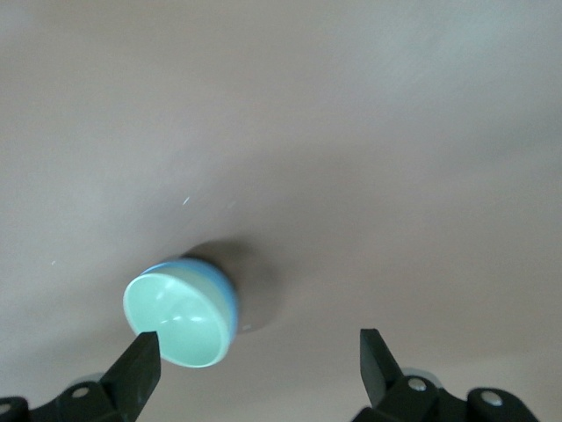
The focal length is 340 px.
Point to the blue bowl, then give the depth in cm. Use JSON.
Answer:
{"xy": [233, 302], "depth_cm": 40.3}

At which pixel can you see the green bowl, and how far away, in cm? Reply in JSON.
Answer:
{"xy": [174, 323], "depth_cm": 43.6}

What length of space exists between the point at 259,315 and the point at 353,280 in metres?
0.134

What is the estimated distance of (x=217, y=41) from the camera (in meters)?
0.359

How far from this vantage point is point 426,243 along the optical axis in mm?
379

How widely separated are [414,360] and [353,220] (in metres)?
0.199

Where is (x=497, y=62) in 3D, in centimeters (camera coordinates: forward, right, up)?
(31.6, 20.1, 14.0)

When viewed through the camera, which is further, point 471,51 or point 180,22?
point 180,22

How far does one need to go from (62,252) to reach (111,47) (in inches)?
11.35

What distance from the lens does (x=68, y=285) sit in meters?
0.495

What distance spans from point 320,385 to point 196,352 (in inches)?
6.96

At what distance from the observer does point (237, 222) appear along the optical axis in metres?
0.416

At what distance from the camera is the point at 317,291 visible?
0.423m

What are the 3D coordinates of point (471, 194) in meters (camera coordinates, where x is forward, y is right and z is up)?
(0.355, 0.197, 0.019)

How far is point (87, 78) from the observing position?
15.63 inches

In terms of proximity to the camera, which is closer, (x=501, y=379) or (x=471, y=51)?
(x=471, y=51)

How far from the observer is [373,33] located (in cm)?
32.9

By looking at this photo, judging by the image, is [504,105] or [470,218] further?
[470,218]

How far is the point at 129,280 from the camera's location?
47.1 centimetres
